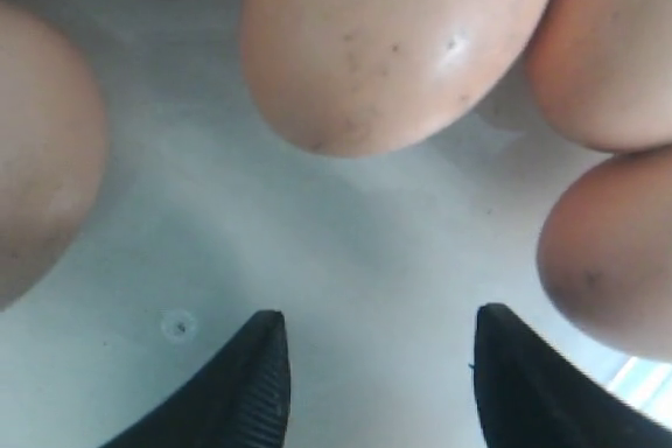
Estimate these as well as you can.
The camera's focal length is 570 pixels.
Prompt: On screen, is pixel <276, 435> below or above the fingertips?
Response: below

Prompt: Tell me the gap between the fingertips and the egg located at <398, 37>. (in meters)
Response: 0.069

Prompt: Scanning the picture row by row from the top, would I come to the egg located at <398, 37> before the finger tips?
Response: yes

